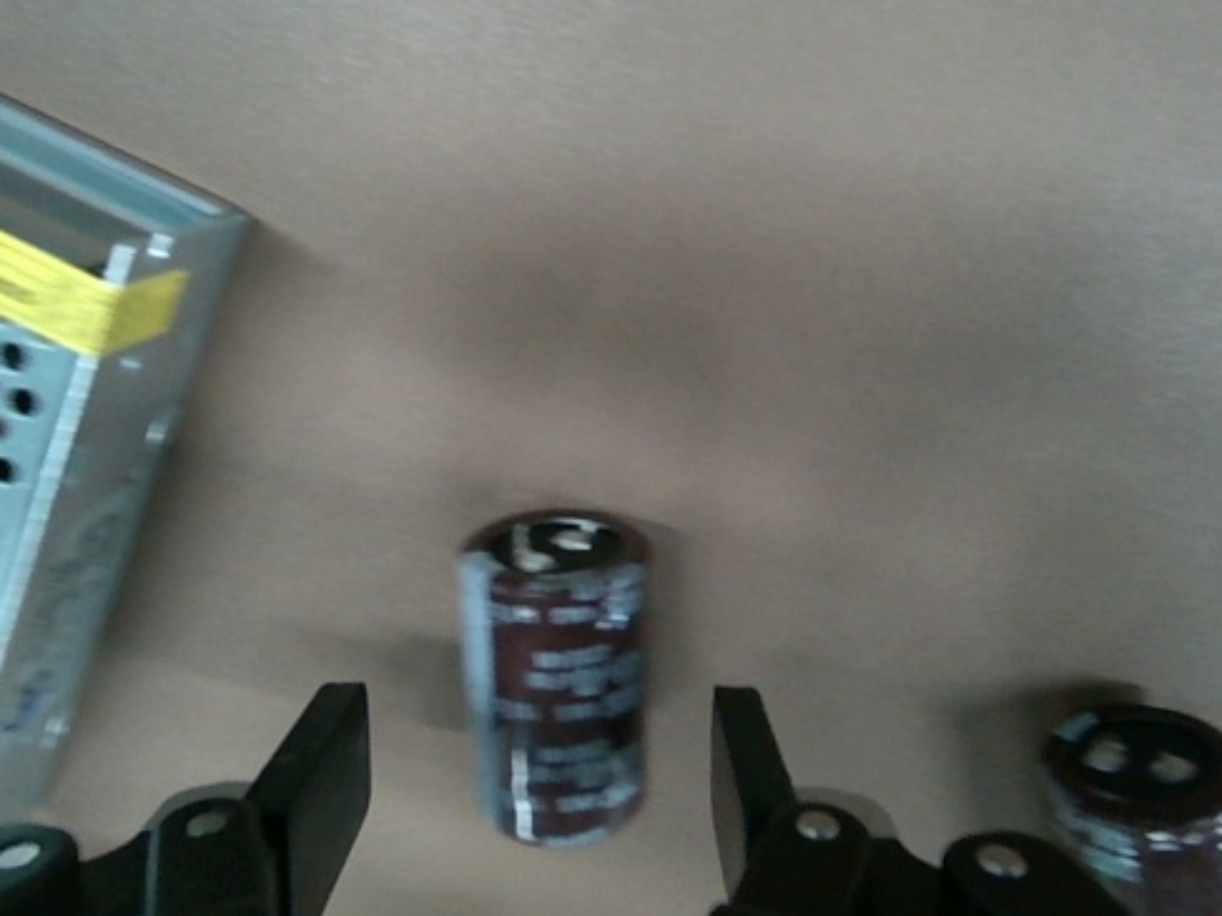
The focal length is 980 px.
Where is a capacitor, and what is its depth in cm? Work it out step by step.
Location: (553, 578)
Opposite edges: (553, 510), (553, 846)
Span in pixels = 846 - 510 = 336 px
Physical span ~ 5.2 cm
Distance = focal length * physical span / span in pixels = 980 * 5.2 / 336 = 15.2 cm
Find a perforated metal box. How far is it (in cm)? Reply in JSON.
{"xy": [6, 287], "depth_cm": 12.2}
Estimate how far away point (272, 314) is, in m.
0.161
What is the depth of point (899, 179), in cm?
15.0
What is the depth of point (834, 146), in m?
0.149
